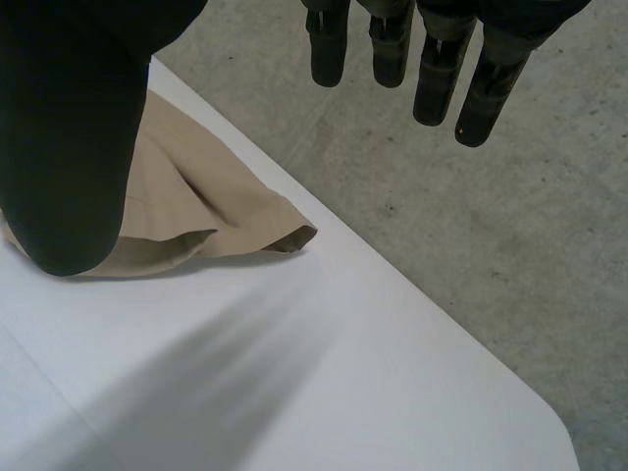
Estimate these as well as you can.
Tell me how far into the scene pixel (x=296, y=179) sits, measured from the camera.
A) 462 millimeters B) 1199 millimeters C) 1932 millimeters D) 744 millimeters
D

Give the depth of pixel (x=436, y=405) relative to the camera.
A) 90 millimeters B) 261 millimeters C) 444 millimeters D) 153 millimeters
C

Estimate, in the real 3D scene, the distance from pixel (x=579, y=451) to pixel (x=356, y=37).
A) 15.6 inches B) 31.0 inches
B

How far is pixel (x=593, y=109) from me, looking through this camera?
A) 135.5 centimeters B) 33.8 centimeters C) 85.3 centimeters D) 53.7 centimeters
D

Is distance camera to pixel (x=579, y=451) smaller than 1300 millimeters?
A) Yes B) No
A

